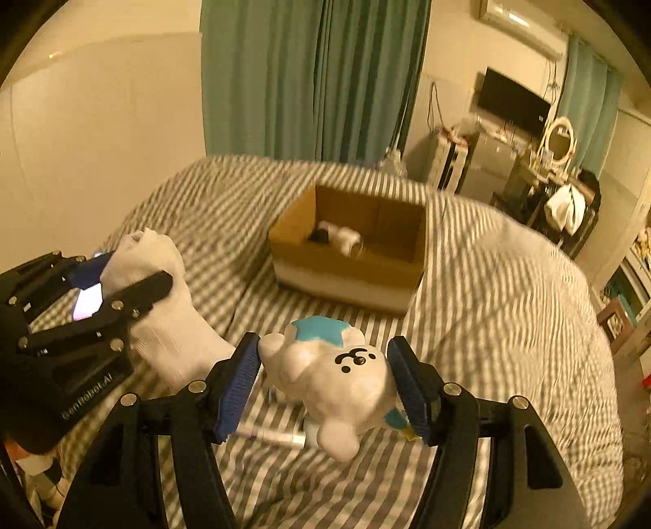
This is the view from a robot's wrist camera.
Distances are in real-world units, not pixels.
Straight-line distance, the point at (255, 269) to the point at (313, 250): 146 mm.
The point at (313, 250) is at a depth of 330 mm.
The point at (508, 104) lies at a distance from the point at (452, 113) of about 594 mm.
